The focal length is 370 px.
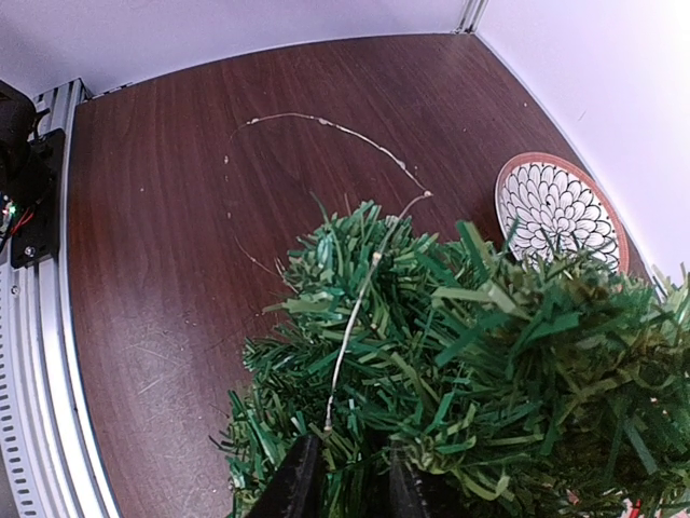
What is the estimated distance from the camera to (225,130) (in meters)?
0.407

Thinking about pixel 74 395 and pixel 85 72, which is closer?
pixel 74 395

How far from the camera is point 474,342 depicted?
0.078 metres

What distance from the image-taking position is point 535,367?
70 mm

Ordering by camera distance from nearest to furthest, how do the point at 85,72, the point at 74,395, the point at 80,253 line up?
the point at 74,395 → the point at 80,253 → the point at 85,72

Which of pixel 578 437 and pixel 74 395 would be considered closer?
pixel 578 437

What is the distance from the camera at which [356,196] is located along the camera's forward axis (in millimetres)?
390

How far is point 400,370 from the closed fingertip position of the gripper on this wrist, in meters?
0.027

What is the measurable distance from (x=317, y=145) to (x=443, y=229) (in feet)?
0.569

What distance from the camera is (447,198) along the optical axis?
0.407 metres

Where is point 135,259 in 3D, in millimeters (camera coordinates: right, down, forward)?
(-217, 3, 326)

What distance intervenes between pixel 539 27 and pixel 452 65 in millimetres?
184

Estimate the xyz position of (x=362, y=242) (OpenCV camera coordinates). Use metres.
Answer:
(0.004, -0.005, 0.129)

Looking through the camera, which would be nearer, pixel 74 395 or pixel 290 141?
pixel 74 395

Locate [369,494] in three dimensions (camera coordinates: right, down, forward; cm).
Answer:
(0.5, 6.9, 9.0)

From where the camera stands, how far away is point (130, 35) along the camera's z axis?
41.1cm

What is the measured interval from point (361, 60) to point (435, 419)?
0.531m

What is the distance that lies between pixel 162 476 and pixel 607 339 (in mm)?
335

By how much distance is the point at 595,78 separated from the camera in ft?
1.419

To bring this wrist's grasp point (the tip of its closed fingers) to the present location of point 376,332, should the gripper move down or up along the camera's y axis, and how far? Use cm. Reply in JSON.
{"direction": "up", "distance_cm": 3.1}

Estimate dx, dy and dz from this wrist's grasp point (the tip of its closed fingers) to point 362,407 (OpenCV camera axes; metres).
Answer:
(0.002, -0.010, 0.010)

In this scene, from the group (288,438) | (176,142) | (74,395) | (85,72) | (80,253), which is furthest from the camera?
(85,72)

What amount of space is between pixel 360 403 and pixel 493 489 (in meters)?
0.047

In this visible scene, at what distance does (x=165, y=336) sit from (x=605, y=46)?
681 mm

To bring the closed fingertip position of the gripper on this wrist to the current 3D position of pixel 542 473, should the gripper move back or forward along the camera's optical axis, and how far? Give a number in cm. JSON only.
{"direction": "back", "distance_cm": 2.3}

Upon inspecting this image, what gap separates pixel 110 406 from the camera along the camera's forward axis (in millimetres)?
265

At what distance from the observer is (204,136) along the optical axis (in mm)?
399
